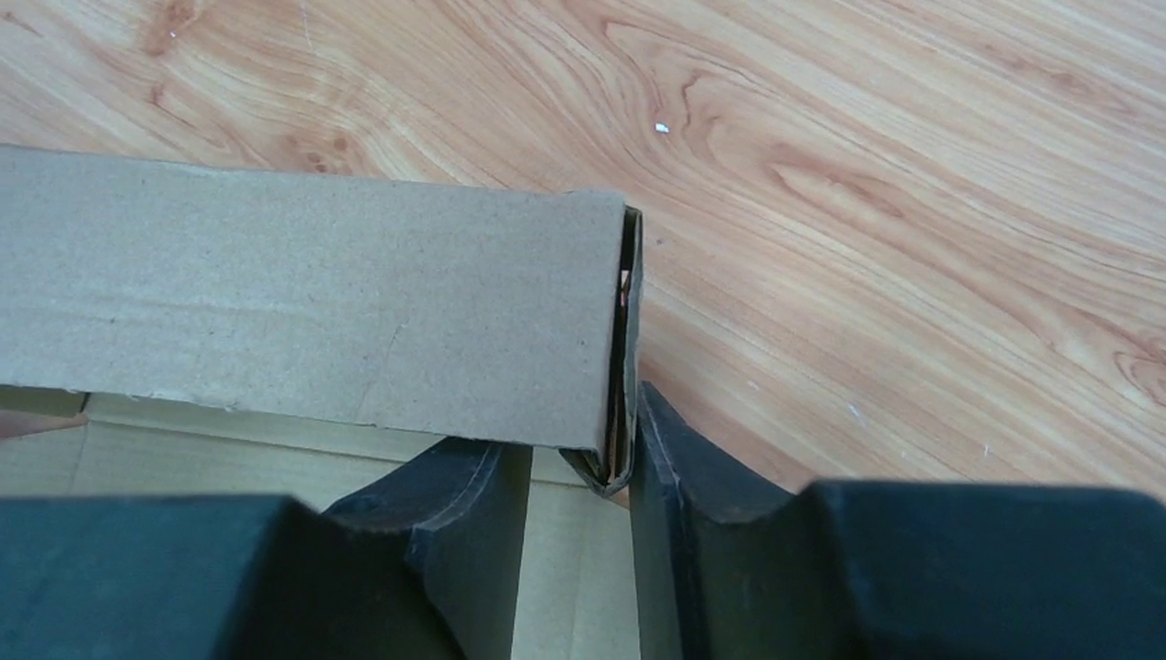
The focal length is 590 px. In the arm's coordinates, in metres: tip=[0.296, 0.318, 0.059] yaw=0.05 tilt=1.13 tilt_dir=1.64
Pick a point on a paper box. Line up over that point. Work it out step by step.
Paper box: pixel (333, 299)
Where the gripper would land: (553, 398)
Offset right in the picture ≈ -0.032 m
Offset up in the picture ≈ 0.010 m
Picture right, in the arm's axes = (cos(yaw), sin(yaw)) = (cos(0.05), sin(0.05)) = (0.999, 0.050)
Picture up, in the arm's axes = (-sin(yaw), cos(yaw)) = (-0.050, 0.999)
Move = offset right × picture right + offset up × picture up = -0.032 × (0.999, 0.050) + 0.010 × (-0.050, 0.999) = (-0.032, 0.008) m
Target = tip + move = (0.296, 0.318) + (-0.032, 0.008) = (0.264, 0.326) m
Distance to move = √((-0.032)² + 0.008²) = 0.033 m
Lined up already (within 0.02 m)? 0.033 ≥ 0.02, so no
